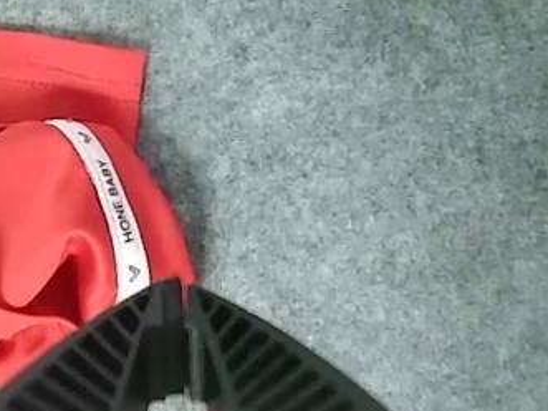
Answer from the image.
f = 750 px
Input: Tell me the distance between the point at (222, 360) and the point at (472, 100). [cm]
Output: 16.4
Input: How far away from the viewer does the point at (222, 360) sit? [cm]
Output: 10.9
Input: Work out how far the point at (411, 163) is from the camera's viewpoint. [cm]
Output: 25.0
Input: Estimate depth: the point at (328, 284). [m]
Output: 0.257
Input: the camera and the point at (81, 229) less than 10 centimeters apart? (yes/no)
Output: no
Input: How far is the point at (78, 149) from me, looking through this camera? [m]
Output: 0.221
